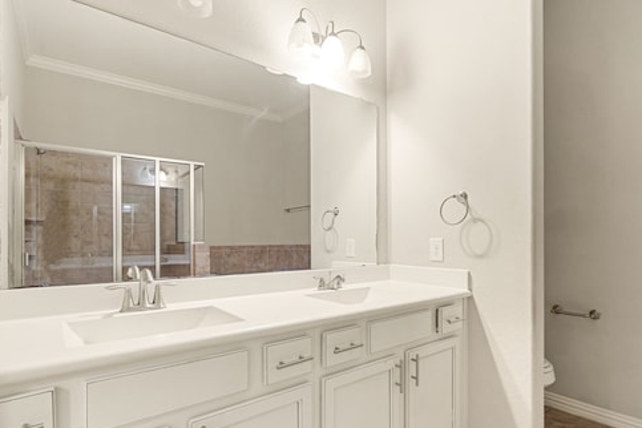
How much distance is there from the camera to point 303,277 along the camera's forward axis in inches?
72.8

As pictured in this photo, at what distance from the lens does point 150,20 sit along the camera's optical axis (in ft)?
4.90

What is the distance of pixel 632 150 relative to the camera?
6.88 ft

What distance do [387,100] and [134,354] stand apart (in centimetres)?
197

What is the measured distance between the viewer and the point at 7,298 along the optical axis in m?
1.13

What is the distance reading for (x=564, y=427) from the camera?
6.70ft

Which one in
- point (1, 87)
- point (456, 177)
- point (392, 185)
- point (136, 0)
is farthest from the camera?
point (392, 185)

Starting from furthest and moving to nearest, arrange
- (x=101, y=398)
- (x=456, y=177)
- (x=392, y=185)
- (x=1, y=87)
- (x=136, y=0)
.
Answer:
(x=392, y=185)
(x=456, y=177)
(x=136, y=0)
(x=1, y=87)
(x=101, y=398)

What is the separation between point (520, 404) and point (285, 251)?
4.20ft

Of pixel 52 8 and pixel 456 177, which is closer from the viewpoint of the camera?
pixel 52 8

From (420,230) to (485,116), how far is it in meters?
0.65

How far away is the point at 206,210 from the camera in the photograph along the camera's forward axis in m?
1.61

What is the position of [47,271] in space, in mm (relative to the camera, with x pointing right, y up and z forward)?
(-920, -199, 1225)

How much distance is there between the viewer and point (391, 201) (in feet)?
7.27

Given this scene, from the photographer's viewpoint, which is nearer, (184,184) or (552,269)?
(184,184)

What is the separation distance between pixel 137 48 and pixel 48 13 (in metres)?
0.28

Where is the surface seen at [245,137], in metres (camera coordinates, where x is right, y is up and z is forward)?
(-0.36, 0.35, 1.76)

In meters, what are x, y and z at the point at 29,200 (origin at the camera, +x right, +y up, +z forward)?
(-0.96, 0.04, 1.23)

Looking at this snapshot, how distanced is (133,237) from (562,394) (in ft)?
8.74

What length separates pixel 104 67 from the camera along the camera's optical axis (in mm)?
1408

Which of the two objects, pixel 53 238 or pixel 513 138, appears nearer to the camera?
pixel 53 238

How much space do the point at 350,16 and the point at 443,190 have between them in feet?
3.63

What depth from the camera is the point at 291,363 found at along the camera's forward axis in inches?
43.9
